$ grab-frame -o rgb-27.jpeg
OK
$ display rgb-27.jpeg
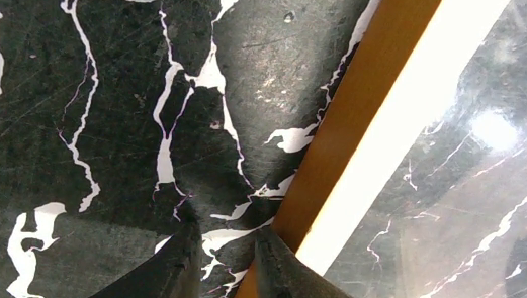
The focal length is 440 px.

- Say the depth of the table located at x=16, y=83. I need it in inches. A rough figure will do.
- 4in
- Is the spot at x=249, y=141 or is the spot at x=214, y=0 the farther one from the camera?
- the spot at x=249, y=141
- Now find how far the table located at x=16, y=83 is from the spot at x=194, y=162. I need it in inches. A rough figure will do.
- 2in
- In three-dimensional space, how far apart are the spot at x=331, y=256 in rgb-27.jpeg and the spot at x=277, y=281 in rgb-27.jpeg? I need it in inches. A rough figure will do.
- 2in
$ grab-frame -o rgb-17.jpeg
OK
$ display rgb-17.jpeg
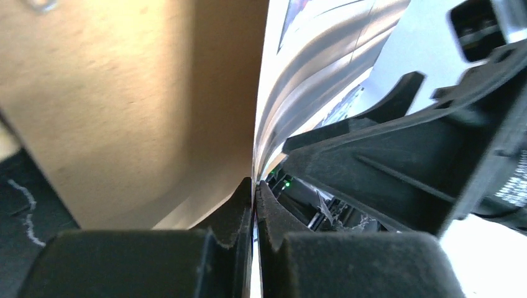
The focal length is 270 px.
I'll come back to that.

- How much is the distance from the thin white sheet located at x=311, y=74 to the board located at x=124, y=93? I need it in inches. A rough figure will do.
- 6in
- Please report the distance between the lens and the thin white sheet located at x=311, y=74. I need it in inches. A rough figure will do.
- 7in
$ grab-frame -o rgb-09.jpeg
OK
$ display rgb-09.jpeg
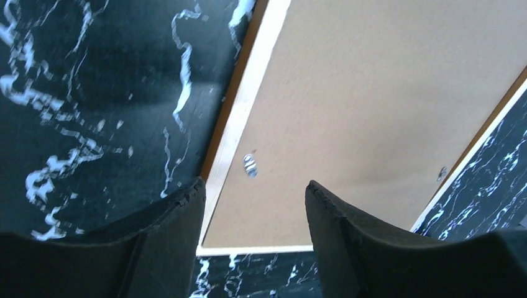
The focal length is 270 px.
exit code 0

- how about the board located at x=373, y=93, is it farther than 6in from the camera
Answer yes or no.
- yes
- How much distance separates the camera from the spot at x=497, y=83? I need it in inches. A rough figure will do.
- 12in
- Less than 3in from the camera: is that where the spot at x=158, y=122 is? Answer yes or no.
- no
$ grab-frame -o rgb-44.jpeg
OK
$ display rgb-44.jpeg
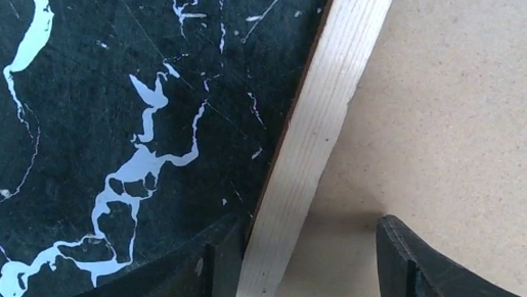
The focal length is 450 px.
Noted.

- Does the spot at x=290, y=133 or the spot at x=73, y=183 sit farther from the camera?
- the spot at x=73, y=183
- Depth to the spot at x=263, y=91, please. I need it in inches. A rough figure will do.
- 6in
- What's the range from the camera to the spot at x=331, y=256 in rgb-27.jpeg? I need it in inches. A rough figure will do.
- 5in
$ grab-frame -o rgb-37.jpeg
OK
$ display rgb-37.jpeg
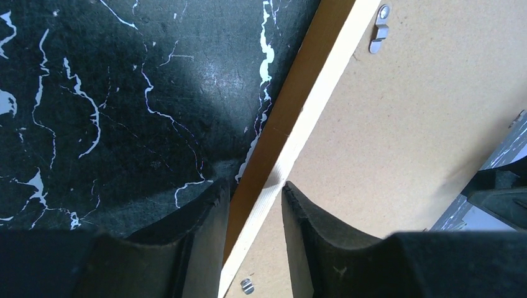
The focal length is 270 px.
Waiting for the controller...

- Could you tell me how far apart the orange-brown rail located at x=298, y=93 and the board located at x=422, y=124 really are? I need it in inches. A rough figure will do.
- 6in
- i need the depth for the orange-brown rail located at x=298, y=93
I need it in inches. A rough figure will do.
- 5in
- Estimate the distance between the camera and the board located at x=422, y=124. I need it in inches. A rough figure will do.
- 9in
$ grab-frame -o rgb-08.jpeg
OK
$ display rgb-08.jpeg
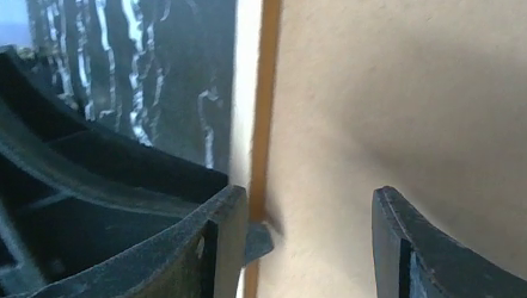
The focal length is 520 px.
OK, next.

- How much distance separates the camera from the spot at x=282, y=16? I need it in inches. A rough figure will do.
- 7in
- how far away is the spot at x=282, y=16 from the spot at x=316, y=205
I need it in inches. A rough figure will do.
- 3in
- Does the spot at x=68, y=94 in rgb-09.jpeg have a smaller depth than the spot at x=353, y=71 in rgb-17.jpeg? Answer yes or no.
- yes
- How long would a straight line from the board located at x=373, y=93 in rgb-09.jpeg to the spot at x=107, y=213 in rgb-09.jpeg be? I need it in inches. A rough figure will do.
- 10in
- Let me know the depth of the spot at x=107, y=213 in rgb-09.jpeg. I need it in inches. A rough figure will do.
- 9in
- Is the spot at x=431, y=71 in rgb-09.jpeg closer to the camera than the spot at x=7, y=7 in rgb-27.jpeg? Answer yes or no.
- no
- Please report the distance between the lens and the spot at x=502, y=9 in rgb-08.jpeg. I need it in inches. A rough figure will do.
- 5in
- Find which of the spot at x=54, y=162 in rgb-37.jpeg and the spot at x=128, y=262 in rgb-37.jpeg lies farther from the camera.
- the spot at x=54, y=162 in rgb-37.jpeg
